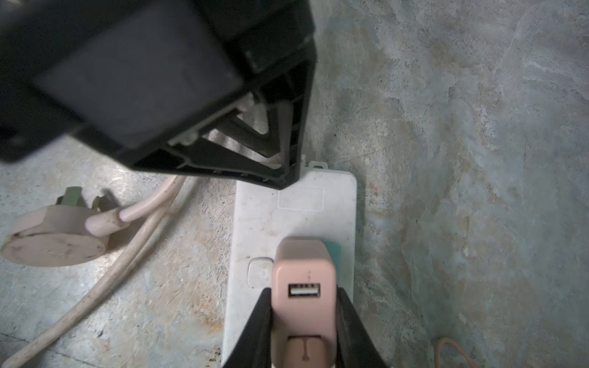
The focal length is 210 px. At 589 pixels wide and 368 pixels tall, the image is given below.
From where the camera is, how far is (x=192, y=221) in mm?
142

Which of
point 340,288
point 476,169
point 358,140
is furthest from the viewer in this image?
point 476,169

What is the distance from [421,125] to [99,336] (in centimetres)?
27.5

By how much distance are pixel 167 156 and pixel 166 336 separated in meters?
0.131

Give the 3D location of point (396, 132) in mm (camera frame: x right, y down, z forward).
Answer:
(82, -40, 182)

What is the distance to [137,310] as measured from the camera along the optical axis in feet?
0.431

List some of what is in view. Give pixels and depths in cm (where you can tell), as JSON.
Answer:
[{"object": "round beige plug", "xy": [54, 235]}, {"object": "power button", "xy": [259, 272], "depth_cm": 12.0}, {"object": "white power strip", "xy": [287, 216], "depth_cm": 12.6}, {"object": "USB charger", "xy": [304, 280], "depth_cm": 7.8}]

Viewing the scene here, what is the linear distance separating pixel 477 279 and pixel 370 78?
19.5 centimetres

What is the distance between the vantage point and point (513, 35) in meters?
0.220

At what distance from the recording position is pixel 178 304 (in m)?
0.137

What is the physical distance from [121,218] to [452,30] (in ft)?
0.994

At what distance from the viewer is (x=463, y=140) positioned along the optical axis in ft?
0.644

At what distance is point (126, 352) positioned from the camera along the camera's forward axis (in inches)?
5.06

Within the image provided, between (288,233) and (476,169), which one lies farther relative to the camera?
(476,169)

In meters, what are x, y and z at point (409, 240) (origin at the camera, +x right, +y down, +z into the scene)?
(0.091, 0.048, 0.177)

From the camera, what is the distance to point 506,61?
0.708 ft

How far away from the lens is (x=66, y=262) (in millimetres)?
113

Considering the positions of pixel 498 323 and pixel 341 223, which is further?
pixel 498 323
